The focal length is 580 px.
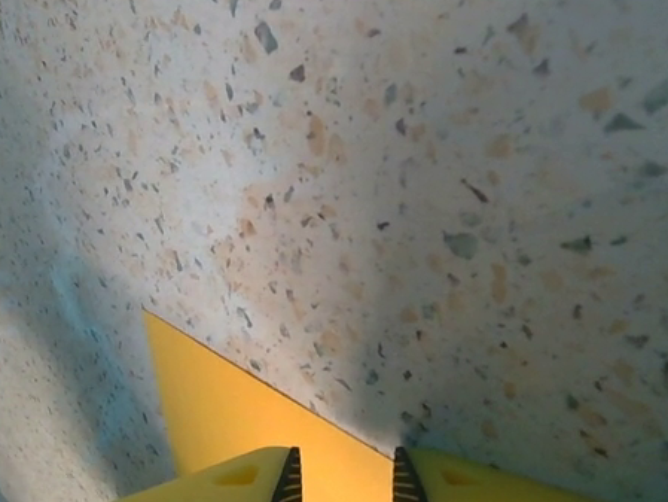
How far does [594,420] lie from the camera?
6.6 centimetres

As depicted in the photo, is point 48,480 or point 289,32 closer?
point 289,32

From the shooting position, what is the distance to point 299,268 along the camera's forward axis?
0.10 metres

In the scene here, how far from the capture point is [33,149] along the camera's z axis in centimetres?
15.8

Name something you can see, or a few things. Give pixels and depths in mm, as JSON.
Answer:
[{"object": "sheet", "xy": [220, 394], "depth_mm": 129}]

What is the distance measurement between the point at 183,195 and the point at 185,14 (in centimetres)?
3.4

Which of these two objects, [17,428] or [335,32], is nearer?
[335,32]

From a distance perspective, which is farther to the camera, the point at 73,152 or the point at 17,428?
the point at 17,428

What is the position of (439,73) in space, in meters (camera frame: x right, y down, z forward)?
(0.012, -0.020, 0.066)

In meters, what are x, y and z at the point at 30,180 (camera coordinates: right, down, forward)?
(-0.088, -0.020, 0.169)

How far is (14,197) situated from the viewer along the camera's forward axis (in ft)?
0.60

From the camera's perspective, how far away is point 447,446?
0.09 metres

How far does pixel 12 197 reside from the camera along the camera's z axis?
0.608 feet

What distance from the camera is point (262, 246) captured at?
100mm

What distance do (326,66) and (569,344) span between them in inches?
1.81

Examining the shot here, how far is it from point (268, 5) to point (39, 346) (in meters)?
0.19

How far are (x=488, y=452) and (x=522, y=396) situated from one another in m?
0.01

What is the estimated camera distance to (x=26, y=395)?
0.27 metres
